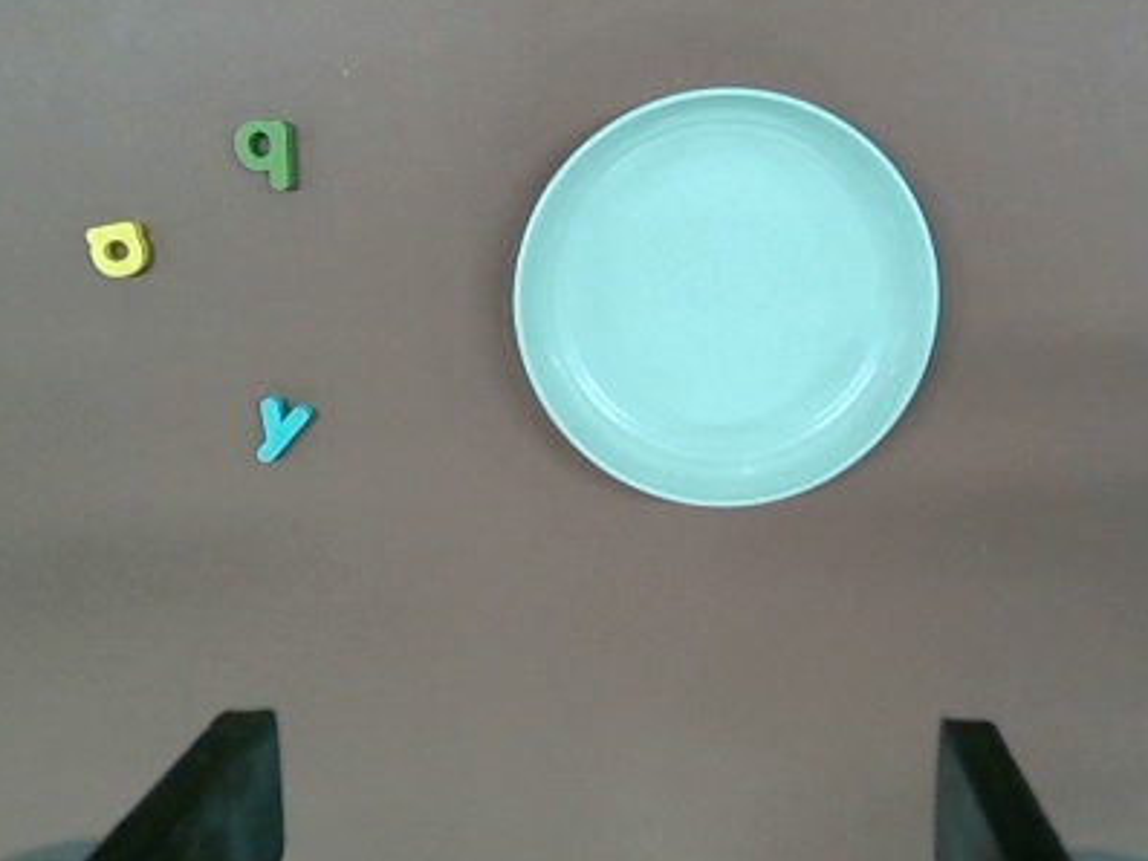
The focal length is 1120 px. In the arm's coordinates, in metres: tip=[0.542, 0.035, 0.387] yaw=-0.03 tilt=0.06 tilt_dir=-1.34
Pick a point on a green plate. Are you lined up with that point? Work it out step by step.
Green plate: pixel (727, 296)
Going straight down, the gripper lands at: (650, 322)
Offset right in the picture ≈ 0.038 m
Offset up in the picture ≈ 0.012 m
Picture right, in the arm's axes = (cos(yaw), sin(yaw)) = (cos(-0.03), sin(-0.03)) = (1.000, -0.030)
Picture up, in the arm's axes = (-sin(yaw), cos(yaw)) = (0.030, 1.000)
Move = offset right × picture right + offset up × picture up = 0.038 × (1.000, -0.030) + 0.012 × (0.030, 1.000) = (0.038, 0.011) m
New position = tip + move = (0.542, 0.035) + (0.038, 0.011) = (0.580, 0.046) m
Distance to move = √(0.038² + 0.011²) = 0.040 m
Lined up (within 0.02 m)? 0.040 ≥ 0.02, so no
